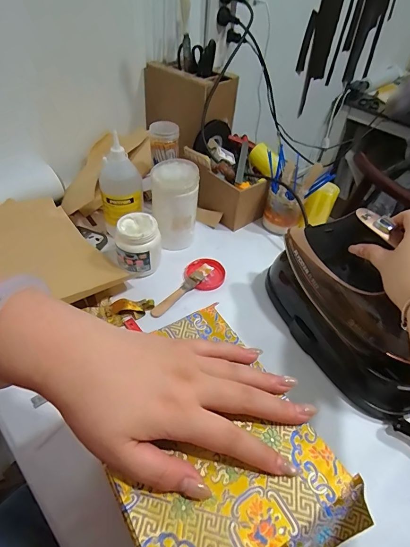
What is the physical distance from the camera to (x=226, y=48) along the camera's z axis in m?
0.848

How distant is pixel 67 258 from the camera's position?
571 millimetres

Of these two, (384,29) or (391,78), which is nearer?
(384,29)

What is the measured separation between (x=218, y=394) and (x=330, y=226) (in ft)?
0.991

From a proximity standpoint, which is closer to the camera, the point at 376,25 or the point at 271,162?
the point at 271,162

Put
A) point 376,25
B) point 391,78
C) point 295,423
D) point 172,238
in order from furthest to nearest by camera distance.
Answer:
point 391,78 → point 376,25 → point 172,238 → point 295,423

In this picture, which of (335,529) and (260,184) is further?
(260,184)

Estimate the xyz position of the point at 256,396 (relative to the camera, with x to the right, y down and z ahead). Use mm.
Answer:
(39, 93, 252)

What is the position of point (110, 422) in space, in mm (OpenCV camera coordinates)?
(-61, 97, 218)

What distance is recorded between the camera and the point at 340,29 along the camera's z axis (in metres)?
1.177

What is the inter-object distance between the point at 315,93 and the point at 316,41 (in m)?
0.197

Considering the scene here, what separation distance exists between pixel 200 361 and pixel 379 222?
11.35 inches

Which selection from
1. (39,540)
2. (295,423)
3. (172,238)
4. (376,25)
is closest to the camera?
(295,423)

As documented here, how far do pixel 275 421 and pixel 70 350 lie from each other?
0.530 ft

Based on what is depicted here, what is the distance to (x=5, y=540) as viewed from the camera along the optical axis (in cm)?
44.8

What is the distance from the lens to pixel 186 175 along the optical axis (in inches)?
22.91

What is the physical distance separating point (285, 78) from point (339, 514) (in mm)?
1248

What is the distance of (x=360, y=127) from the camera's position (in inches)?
58.68

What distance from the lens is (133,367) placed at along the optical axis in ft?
0.798

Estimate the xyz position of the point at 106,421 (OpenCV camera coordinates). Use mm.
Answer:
(-64, 96, 217)

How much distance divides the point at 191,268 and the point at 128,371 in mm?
385

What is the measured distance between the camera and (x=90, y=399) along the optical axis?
22.2cm

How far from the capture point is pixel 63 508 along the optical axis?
0.359 m
